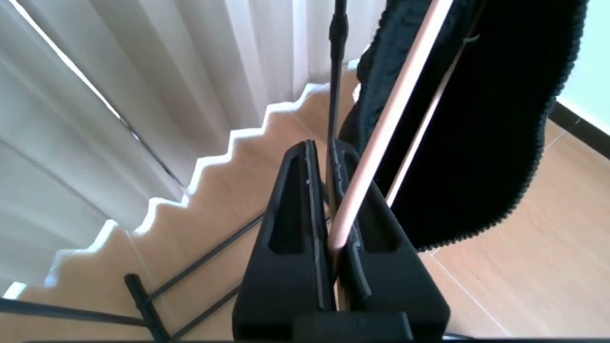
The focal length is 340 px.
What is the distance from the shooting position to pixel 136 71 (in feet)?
3.00

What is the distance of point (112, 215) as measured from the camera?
45.76 inches

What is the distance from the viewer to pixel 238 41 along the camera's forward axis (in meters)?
1.03

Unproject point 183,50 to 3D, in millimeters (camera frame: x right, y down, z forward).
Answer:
(-348, -348, 942)

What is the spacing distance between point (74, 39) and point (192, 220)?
775 mm

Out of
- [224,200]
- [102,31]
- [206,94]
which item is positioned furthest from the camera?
[224,200]

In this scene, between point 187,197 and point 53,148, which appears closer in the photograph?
point 53,148

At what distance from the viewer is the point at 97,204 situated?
1.08m

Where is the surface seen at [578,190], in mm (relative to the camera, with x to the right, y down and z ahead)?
(1061, 74, 1327)

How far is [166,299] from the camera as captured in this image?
3.893 ft

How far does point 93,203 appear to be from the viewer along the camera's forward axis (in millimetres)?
1070

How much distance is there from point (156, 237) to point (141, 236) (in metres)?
0.07

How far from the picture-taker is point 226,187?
4.546 ft

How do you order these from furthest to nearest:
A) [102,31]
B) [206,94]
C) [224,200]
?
[224,200] → [206,94] → [102,31]

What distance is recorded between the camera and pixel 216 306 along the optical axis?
3.783 feet

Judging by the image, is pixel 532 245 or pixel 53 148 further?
pixel 532 245

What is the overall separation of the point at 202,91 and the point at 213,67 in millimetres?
87

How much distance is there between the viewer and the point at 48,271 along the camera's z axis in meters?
1.21

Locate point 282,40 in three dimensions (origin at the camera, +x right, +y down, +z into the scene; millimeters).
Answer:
(-81, -466, 1184)

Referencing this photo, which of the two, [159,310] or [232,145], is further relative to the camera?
[232,145]

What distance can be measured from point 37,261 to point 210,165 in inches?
27.48

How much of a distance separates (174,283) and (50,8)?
3.016 ft

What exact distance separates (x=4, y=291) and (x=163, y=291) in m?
0.57
